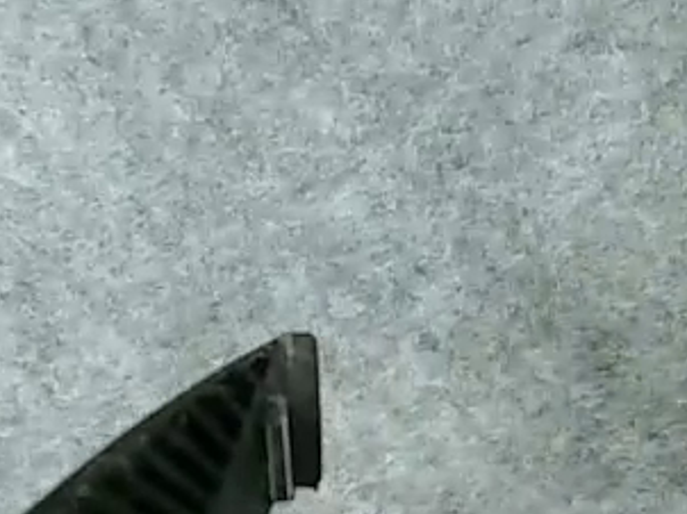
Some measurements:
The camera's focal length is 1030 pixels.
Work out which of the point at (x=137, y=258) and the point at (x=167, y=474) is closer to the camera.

The point at (x=167, y=474).

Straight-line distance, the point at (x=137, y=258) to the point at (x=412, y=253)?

About 5.3 cm.

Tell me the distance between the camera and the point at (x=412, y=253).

About 19.9 cm.

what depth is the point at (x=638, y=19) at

About 18.5 cm.

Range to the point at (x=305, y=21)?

About 18.7 cm.

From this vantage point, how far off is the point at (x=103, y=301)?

About 20.5 cm.

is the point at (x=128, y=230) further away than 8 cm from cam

Yes.

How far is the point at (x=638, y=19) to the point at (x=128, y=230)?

About 10.3 cm.

